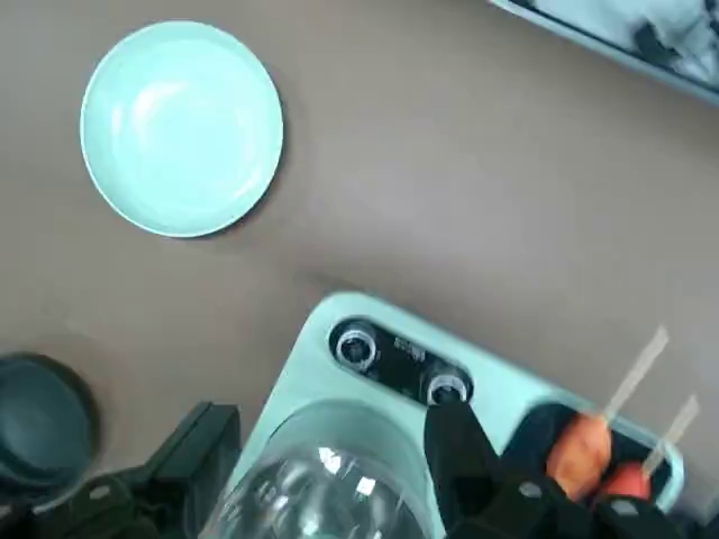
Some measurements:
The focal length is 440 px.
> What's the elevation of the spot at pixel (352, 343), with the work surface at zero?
5.7 cm
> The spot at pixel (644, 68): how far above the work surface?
0.0 cm
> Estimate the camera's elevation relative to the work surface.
42.4 cm
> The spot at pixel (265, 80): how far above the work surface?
1.6 cm
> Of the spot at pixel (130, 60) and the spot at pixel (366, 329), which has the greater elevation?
the spot at pixel (366, 329)
